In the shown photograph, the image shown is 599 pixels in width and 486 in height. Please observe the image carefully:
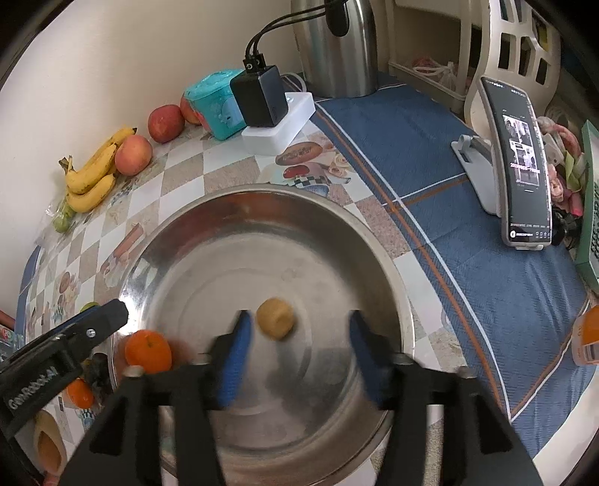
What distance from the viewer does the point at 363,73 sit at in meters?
0.260

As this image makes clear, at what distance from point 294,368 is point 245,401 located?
0.148 feet

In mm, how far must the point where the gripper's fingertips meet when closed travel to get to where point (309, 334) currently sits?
28

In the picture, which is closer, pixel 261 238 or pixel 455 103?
pixel 261 238

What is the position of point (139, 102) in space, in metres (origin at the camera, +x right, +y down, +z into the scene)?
(-0.325, -0.317, 0.303)

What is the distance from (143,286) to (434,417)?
25.9cm

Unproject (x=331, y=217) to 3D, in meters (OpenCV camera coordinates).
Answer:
(0.023, -0.028, 0.154)

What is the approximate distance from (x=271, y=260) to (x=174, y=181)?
0.637ft

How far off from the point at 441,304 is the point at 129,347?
0.239 m

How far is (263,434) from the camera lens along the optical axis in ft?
0.406

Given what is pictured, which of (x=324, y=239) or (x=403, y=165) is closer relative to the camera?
(x=324, y=239)

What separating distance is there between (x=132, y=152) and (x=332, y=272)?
360 mm

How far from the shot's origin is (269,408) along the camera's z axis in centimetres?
13.3

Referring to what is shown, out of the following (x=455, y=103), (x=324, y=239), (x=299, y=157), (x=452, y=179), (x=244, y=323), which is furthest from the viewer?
(x=455, y=103)

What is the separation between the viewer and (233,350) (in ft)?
0.281

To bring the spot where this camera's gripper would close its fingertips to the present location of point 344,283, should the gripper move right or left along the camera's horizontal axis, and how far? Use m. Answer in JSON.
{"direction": "right", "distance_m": 0.031}

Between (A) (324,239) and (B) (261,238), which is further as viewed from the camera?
(B) (261,238)

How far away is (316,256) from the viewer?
17.2 centimetres

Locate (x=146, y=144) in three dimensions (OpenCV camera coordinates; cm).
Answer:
(-25.5, -19.0, 28.9)

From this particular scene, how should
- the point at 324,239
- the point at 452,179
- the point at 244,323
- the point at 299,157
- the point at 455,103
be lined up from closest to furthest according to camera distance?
1. the point at 244,323
2. the point at 324,239
3. the point at 452,179
4. the point at 299,157
5. the point at 455,103

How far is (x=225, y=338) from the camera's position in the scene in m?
0.091

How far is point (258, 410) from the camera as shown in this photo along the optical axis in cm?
13.3

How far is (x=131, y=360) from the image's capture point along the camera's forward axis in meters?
0.129

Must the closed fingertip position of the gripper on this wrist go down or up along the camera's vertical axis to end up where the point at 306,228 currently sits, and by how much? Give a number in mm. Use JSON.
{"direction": "up", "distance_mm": 58}

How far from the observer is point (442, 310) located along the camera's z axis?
0.138m

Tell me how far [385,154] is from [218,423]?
292 mm

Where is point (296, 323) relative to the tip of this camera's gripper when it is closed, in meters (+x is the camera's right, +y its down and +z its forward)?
(-0.002, 0.010, 0.028)
